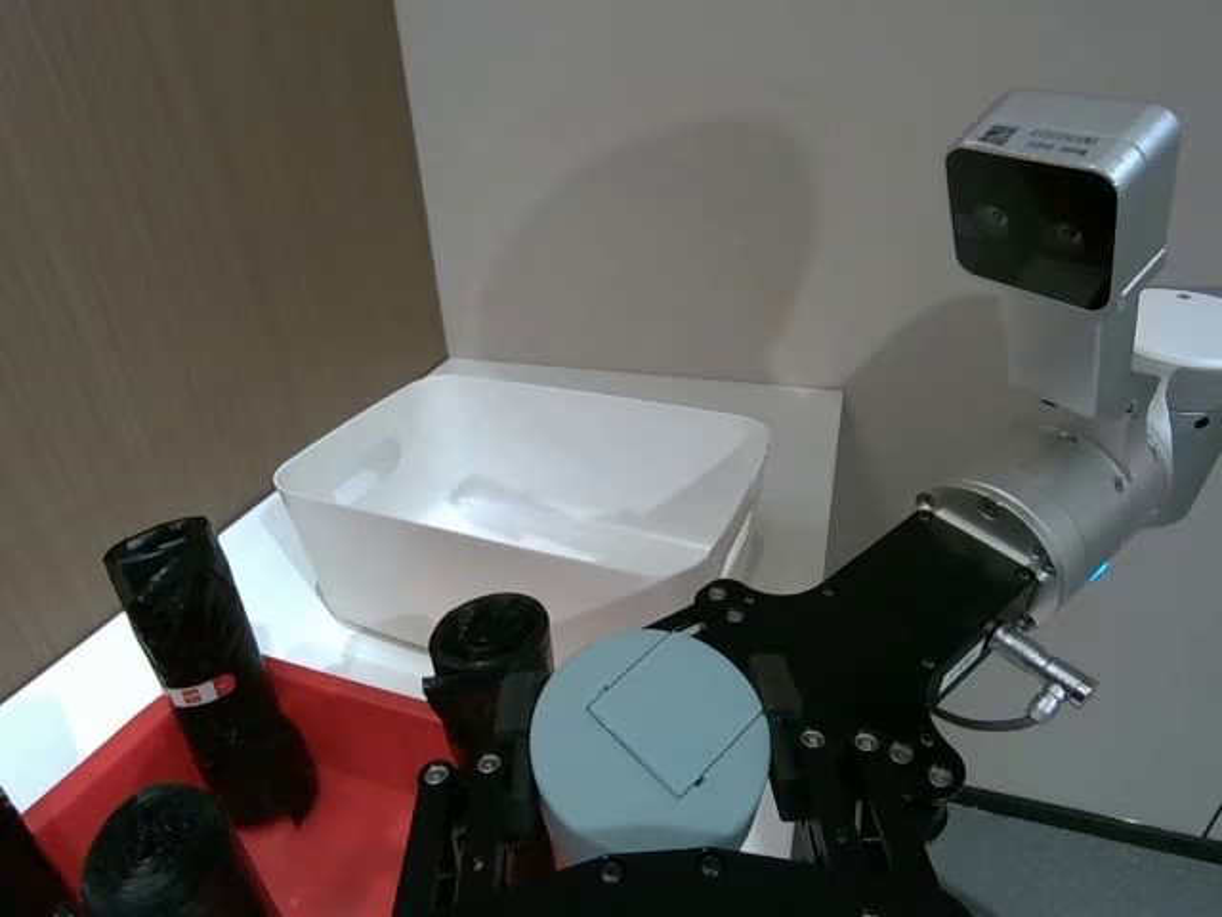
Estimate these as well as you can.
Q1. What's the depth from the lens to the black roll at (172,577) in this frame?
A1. About 330 millimetres.

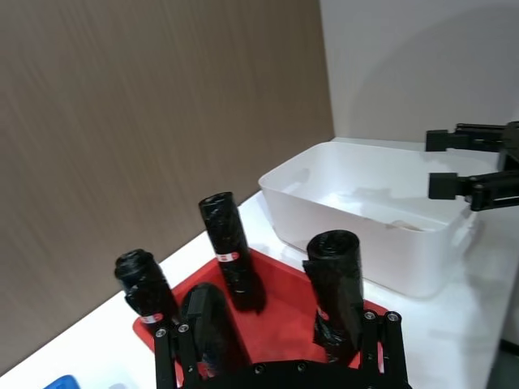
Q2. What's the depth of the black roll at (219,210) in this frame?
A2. About 383 millimetres.

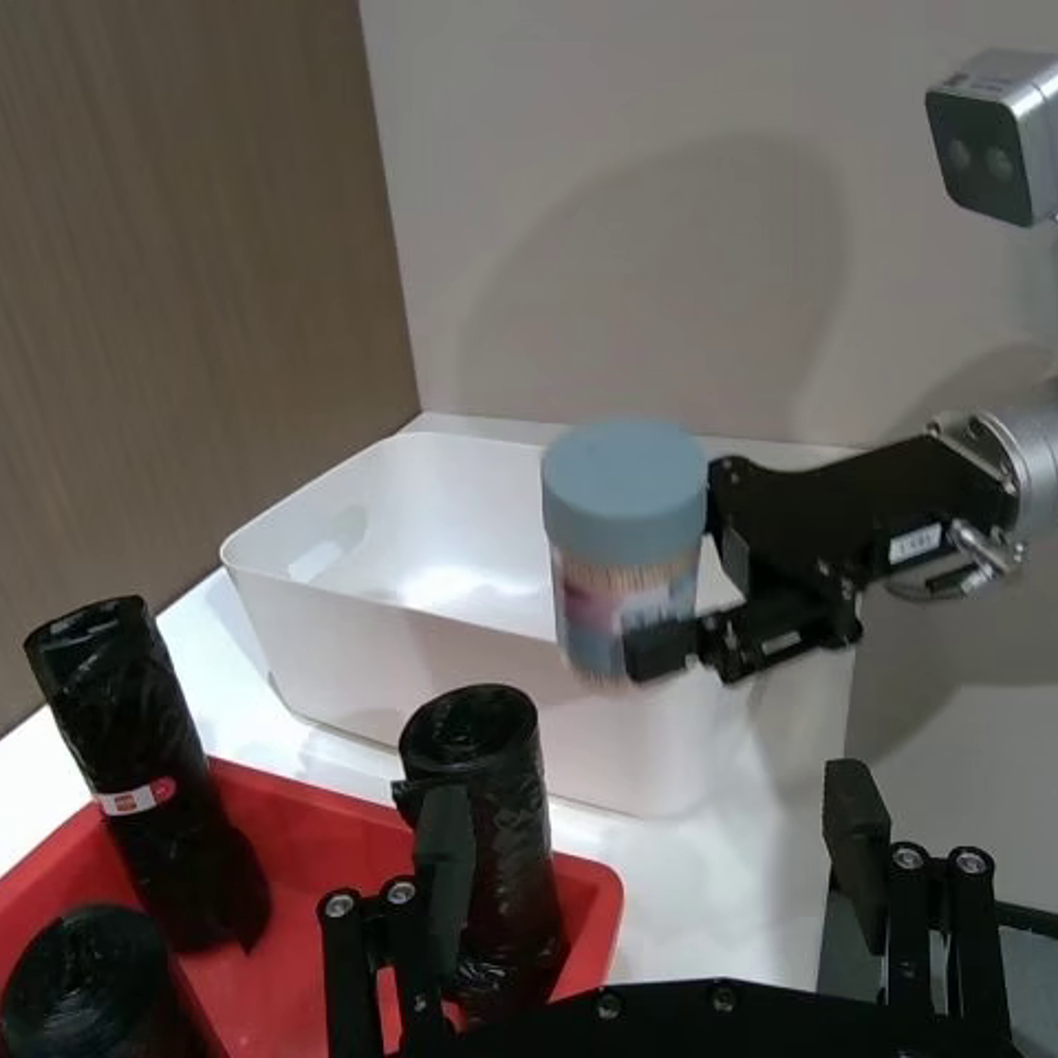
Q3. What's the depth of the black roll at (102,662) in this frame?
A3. About 332 millimetres.

